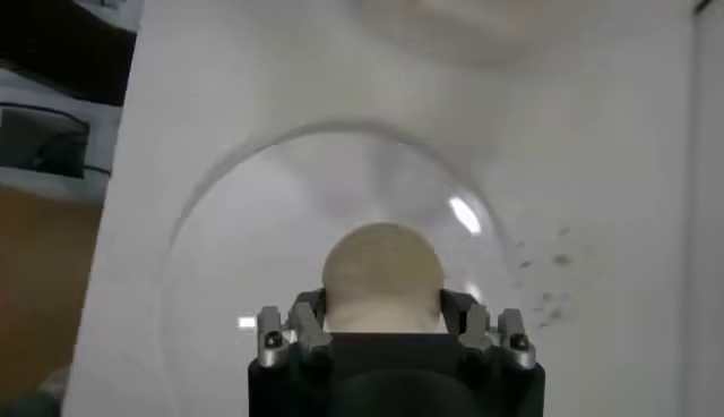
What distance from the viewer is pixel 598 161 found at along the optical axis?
39.5 centimetres

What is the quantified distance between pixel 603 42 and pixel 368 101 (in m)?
0.276

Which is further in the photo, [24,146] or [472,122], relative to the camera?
[24,146]

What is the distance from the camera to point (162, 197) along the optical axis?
32.9 centimetres

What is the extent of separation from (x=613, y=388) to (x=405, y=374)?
14.54 inches

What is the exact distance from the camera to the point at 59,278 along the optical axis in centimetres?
91.9

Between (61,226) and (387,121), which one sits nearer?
(387,121)

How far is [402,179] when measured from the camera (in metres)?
0.344

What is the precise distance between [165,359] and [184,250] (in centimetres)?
9.5

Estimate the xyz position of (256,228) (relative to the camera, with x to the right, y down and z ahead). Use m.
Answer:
(-0.099, 0.016, 0.335)

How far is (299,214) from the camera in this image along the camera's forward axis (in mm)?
341

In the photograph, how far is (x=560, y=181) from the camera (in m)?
0.387

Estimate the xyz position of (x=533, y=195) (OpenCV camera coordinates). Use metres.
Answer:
(0.173, -0.015, 0.382)

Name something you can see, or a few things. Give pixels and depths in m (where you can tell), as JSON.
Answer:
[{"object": "cream-white steamed baozi", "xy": [382, 272]}, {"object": "white plate", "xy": [222, 272], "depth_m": 0.330}]

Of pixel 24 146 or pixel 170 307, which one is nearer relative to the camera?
pixel 170 307

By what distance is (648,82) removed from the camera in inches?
16.17

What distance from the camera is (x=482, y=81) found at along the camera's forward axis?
38.1 centimetres

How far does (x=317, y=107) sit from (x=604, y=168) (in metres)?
0.311
